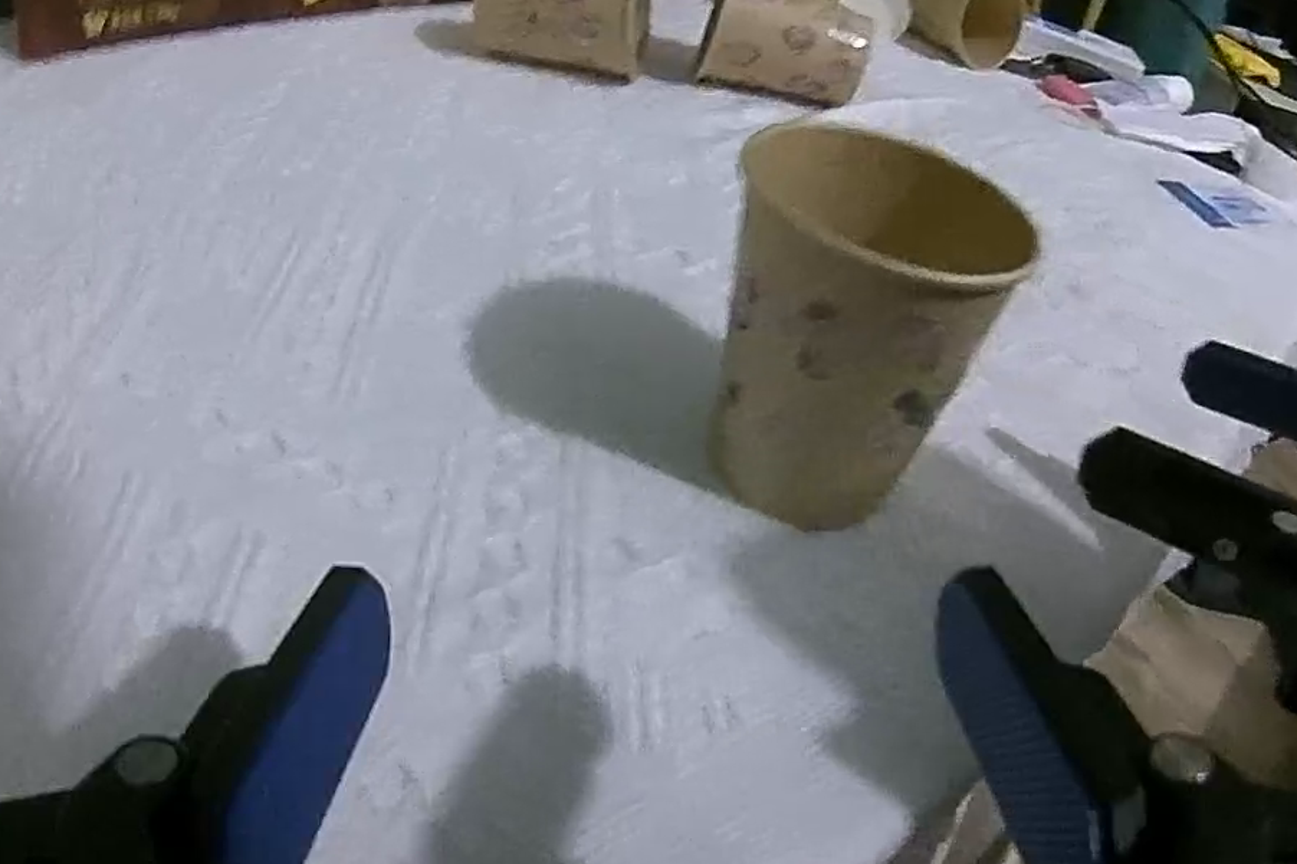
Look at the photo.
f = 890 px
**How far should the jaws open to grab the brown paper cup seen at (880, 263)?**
Approx. 57 millimeters

